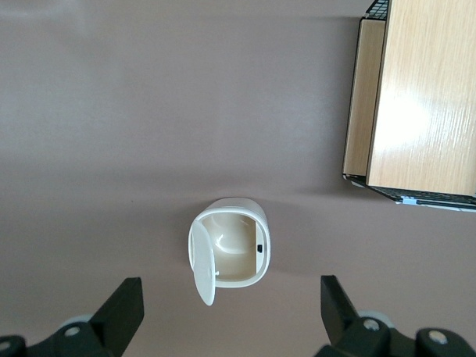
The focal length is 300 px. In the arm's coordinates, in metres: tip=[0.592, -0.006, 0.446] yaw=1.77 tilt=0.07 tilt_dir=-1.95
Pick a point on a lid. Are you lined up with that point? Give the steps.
Lid: at (202, 262)
Where the gripper would land: (263, 176)
Error right in the picture ≈ -0.091 m
Error up in the picture ≈ -0.114 m
Picture right, in the arm's axes = (cos(yaw), sin(yaw)) = (cos(1.77), sin(1.77)) = (-0.198, 0.980)
Picture up, in the arm's axes = (-sin(yaw), cos(yaw)) = (-0.980, -0.198)
Move = error right × picture right + error up × picture up = -0.091 × (-0.198, 0.980) + (-0.114) × (-0.980, -0.198) = (0.130, -0.067) m
New position = tip + move = (0.592, -0.006) + (0.130, -0.067) = (0.722, -0.073) m
Distance to move = √(0.130² + (-0.067)²) = 0.146 m
Lined up (within 0.02 m)? 0.146 ≥ 0.02, so no
